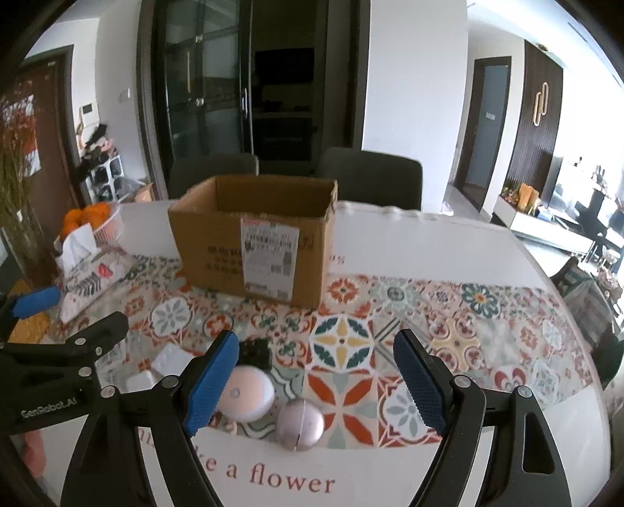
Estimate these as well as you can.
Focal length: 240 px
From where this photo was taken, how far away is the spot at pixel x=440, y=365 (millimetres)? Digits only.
81

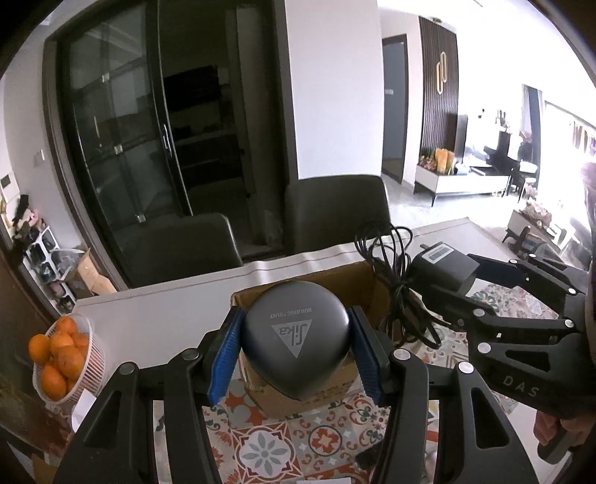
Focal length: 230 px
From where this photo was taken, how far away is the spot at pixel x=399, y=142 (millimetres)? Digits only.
3060

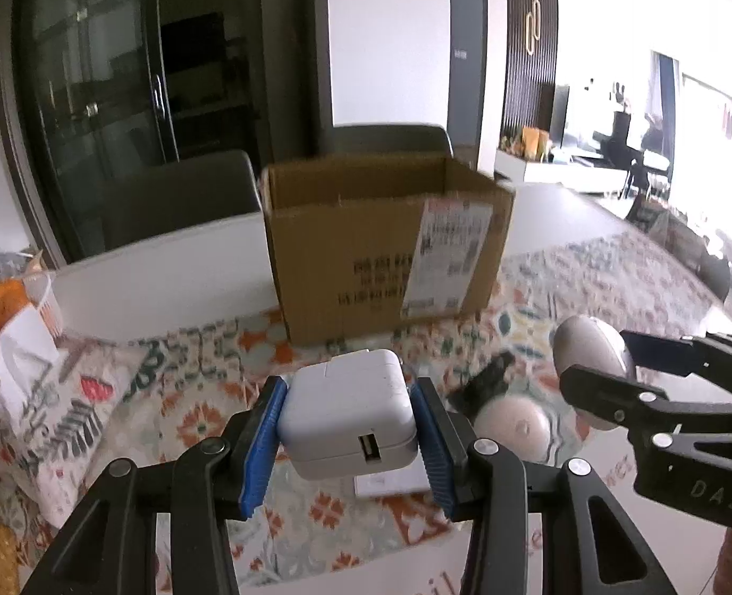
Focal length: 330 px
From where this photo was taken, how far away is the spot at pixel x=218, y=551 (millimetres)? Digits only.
43

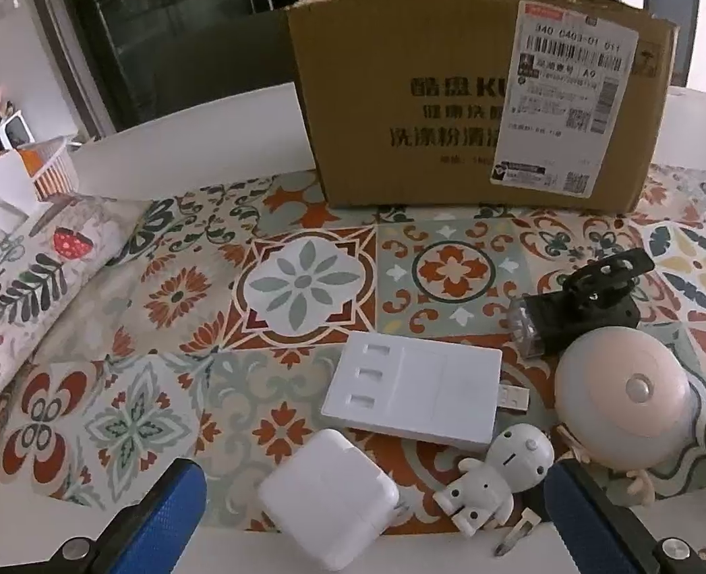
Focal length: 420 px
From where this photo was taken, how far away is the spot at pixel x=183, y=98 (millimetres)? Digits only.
642

